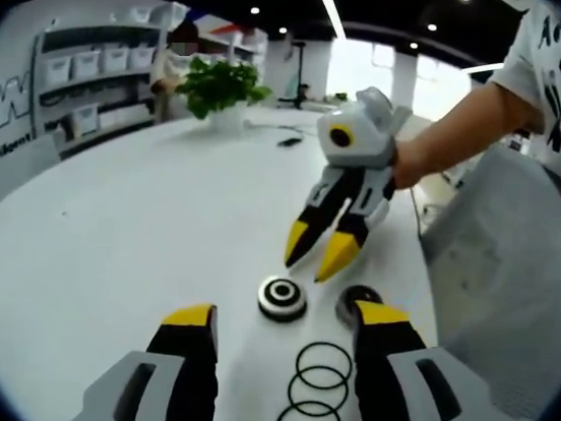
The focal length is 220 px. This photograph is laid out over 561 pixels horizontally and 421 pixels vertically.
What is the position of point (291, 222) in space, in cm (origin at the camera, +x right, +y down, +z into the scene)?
(1.5, 1.6, 29.6)

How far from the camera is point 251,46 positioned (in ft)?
10.01

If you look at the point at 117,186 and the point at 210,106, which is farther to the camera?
the point at 210,106

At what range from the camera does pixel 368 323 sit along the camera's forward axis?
8.1 centimetres

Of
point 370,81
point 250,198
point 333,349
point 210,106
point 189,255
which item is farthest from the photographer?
point 370,81

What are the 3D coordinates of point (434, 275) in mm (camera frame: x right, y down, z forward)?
(215, 92, 237)

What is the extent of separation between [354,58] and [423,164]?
5043mm

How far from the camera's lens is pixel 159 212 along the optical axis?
29.5 centimetres

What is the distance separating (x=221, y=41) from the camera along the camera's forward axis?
2.38 metres

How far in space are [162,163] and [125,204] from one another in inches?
8.41

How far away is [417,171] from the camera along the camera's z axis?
23.9cm

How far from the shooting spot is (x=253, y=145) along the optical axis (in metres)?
0.63

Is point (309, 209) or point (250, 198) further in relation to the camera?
point (250, 198)

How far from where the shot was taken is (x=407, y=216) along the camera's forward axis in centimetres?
32.6

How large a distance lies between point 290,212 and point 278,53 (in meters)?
5.18

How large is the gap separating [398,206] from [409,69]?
16.433ft

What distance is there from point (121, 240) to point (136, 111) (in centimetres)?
246.2

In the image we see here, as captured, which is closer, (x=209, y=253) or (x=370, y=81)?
(x=209, y=253)

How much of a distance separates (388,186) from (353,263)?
0.311ft

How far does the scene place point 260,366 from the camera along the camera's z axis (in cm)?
13.0

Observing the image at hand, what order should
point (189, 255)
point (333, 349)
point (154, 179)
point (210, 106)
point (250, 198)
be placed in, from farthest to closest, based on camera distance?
point (210, 106), point (154, 179), point (250, 198), point (189, 255), point (333, 349)

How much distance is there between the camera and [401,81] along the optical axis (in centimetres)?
354.2

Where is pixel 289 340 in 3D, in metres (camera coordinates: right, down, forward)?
(0.007, 0.105, 0.152)
